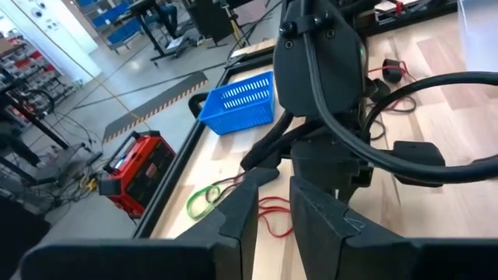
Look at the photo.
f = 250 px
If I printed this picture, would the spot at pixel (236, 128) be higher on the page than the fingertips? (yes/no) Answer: yes
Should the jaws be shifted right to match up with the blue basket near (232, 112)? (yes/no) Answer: no
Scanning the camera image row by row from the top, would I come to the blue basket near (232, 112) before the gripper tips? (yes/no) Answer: yes
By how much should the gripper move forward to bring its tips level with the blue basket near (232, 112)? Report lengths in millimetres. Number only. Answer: 367
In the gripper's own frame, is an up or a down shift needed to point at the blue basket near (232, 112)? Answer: down
